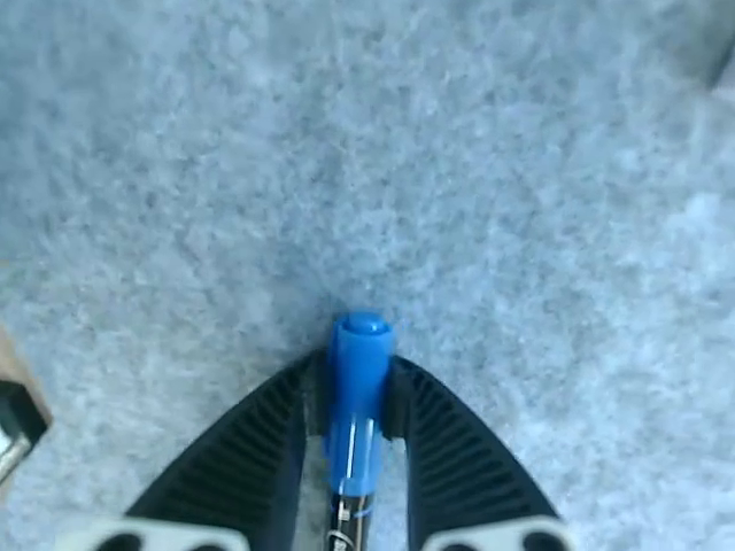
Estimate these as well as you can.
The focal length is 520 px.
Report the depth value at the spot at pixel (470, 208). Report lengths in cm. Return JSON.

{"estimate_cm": 13.5}

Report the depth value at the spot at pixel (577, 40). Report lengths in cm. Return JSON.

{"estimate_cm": 12.1}

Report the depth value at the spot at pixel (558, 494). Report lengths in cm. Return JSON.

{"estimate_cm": 16.5}

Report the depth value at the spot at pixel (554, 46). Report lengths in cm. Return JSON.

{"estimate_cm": 12.2}

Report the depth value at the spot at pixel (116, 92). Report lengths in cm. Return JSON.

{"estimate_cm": 12.7}

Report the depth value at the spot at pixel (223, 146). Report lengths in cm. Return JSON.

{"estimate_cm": 13.1}

